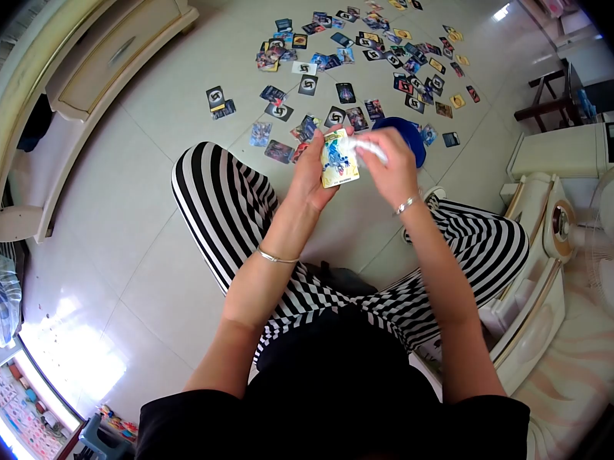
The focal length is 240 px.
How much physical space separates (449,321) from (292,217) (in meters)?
0.288

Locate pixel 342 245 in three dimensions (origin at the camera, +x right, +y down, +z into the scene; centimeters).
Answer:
(11.5, 5.0, 75.1)

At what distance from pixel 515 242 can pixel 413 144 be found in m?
0.495

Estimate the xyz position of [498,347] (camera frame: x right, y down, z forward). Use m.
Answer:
(0.498, 0.299, 0.398)

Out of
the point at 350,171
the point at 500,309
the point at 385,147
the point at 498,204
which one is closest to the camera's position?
the point at 385,147

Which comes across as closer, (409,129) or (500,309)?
(500,309)

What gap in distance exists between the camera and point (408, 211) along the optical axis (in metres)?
0.307

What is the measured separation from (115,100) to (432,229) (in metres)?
1.164

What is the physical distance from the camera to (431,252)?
0.313m

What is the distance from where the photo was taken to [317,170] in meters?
0.331

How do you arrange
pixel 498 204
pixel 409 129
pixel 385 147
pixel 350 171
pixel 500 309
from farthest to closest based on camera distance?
pixel 498 204
pixel 409 129
pixel 500 309
pixel 350 171
pixel 385 147

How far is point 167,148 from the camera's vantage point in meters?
0.670

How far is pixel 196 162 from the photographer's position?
0.289m

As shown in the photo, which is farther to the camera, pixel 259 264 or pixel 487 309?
pixel 487 309

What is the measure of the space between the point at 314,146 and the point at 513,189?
94.0 centimetres

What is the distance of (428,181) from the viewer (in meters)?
0.766

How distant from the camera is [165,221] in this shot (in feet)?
2.320

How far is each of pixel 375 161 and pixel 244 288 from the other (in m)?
0.257

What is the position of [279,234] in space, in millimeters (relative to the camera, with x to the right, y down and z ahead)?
(-39, 6, 332)

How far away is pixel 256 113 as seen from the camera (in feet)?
2.282

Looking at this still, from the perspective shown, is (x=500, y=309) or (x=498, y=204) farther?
(x=498, y=204)

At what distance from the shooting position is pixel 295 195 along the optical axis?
0.324 m

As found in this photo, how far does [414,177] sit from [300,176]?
0.160 m
